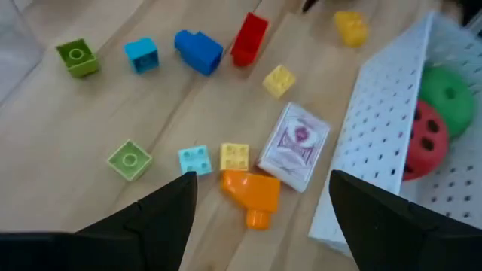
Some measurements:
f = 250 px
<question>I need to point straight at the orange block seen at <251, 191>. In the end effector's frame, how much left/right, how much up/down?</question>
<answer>left: 0.1 cm / down: 8.9 cm</answer>
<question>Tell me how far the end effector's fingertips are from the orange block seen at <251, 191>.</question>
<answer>15.9 cm</answer>
